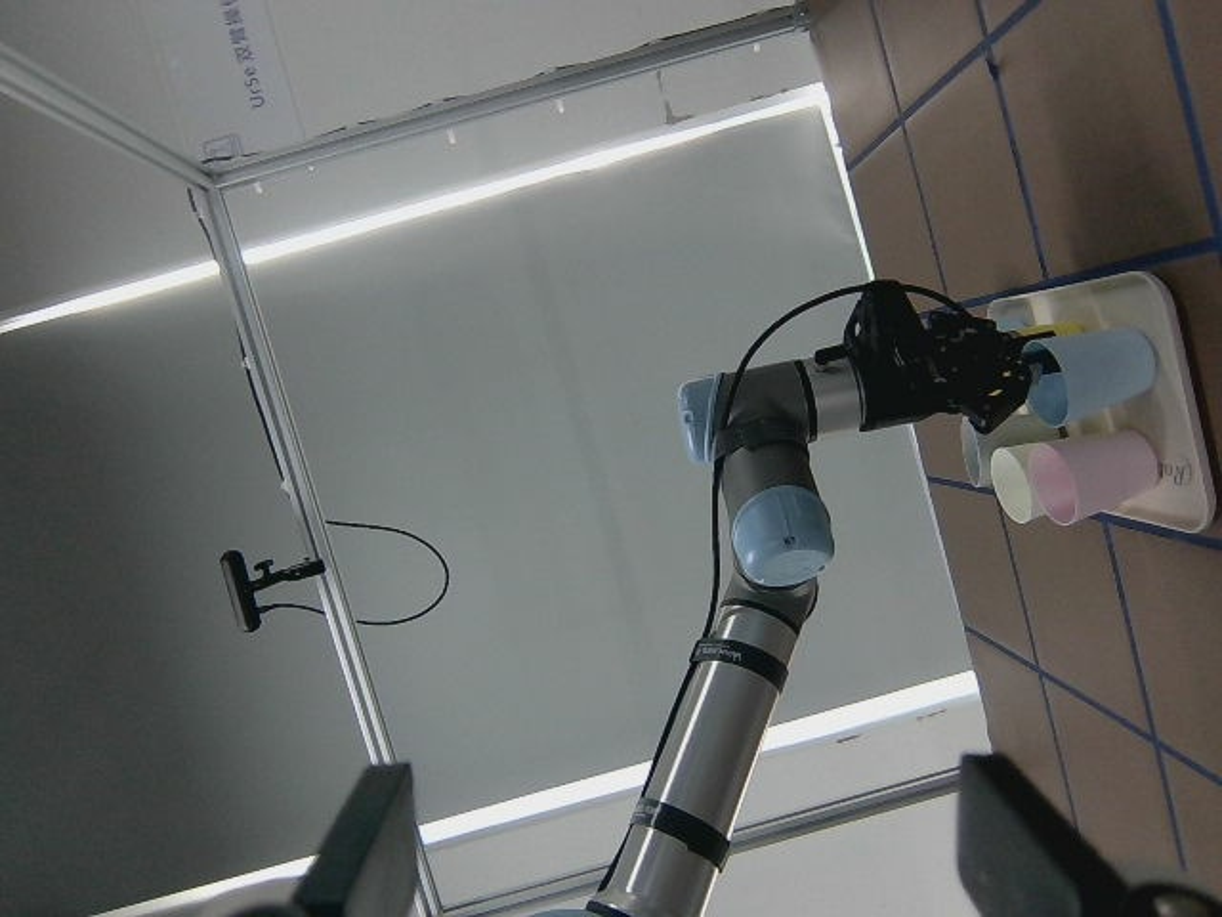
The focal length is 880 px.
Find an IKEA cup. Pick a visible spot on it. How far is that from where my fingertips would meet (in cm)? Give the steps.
Where the fingertips would meet: at (681, 785), depth ≈ 16.0 cm
IKEA cup: at (1083, 476), depth ≈ 75.0 cm
Forward = object depth - fingertip depth = 75.0 - 16.0 = 59.0 cm
Right of the fingertips ≈ 38.2 cm
Down from the fingertips ≈ -4.0 cm
Distance = √(forward² + right² + down²) = √(59.0² + 38.2² + (-4.0)²) = 70.4 cm
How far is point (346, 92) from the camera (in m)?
2.501
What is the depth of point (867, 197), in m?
1.262
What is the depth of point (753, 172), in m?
2.508
